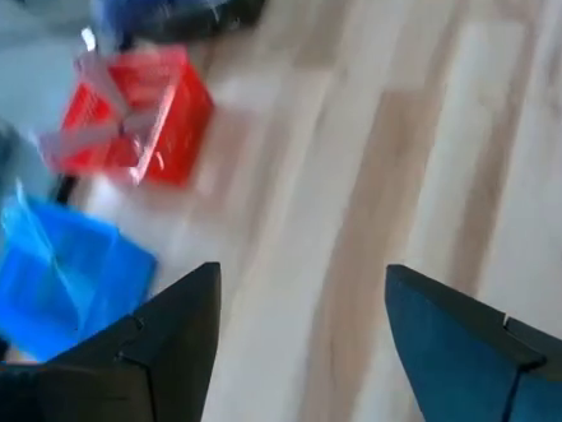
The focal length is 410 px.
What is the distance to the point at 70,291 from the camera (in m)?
0.352

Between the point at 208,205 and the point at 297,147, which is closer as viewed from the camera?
the point at 297,147

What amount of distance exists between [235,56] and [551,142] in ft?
0.882

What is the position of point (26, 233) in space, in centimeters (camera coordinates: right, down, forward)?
(-22.9, 2.1, 35.9)

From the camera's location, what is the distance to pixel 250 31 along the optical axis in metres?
0.388

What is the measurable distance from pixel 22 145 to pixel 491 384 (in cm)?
291.2

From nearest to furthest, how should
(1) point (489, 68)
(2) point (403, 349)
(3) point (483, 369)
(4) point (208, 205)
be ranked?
(3) point (483, 369) < (2) point (403, 349) < (1) point (489, 68) < (4) point (208, 205)

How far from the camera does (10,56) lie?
300.1cm

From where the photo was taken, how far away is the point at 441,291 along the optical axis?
87 mm

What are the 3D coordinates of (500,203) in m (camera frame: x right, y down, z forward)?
(0.121, -0.004, 0.232)

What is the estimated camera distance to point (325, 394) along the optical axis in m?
0.243

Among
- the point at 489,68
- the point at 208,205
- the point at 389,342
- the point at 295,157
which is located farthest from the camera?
the point at 208,205

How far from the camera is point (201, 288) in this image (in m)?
0.087

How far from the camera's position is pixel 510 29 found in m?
0.264

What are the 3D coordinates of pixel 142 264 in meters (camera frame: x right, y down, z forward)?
(-0.113, 0.043, 0.329)

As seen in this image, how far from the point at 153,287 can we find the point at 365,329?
0.183m

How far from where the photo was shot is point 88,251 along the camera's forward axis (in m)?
0.385

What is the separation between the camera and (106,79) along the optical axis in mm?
381

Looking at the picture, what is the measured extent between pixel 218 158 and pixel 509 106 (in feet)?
0.708

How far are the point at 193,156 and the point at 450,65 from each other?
214 mm

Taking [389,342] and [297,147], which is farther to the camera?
[297,147]

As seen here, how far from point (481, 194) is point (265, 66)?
212 millimetres

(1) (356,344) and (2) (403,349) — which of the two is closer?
(2) (403,349)
